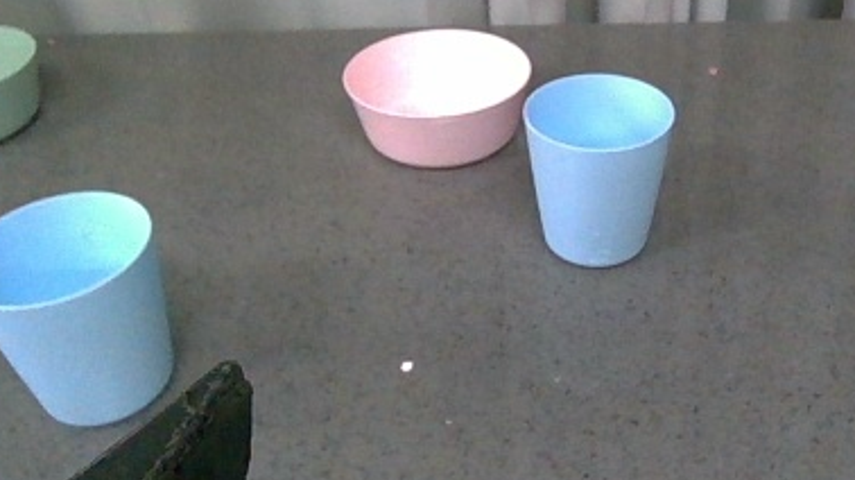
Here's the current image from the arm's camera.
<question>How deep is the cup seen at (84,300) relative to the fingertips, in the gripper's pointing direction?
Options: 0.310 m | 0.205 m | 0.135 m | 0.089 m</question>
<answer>0.205 m</answer>
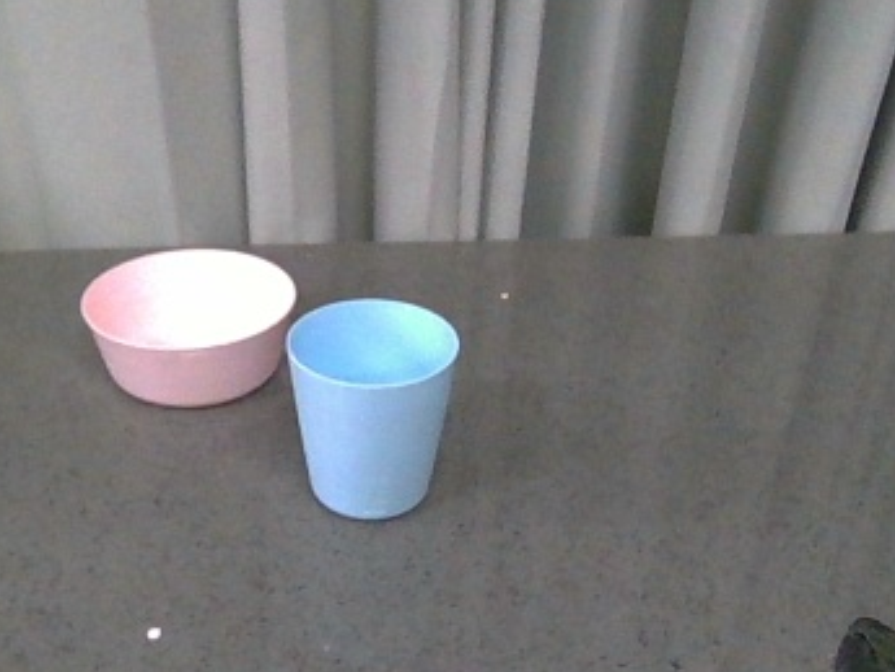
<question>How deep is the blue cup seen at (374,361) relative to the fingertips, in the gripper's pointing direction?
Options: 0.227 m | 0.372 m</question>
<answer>0.372 m</answer>
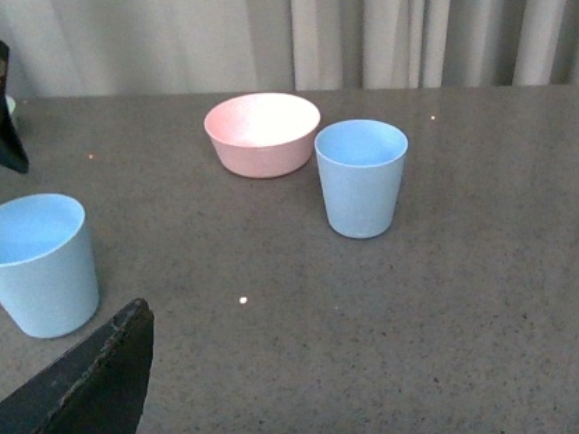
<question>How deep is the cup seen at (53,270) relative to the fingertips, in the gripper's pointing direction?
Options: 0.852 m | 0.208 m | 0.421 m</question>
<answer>0.208 m</answer>
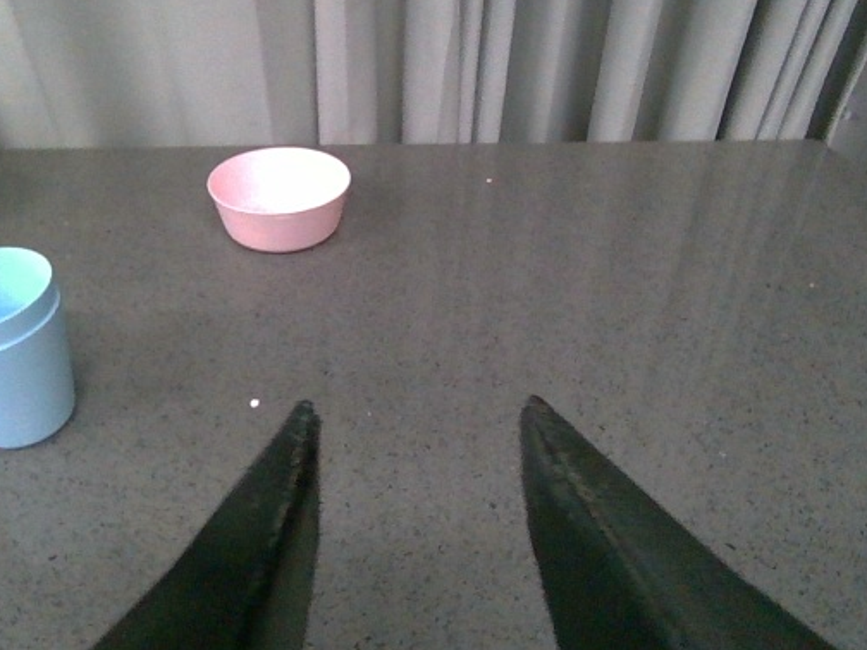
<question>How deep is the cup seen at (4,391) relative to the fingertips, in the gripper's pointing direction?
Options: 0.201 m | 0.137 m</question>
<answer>0.201 m</answer>
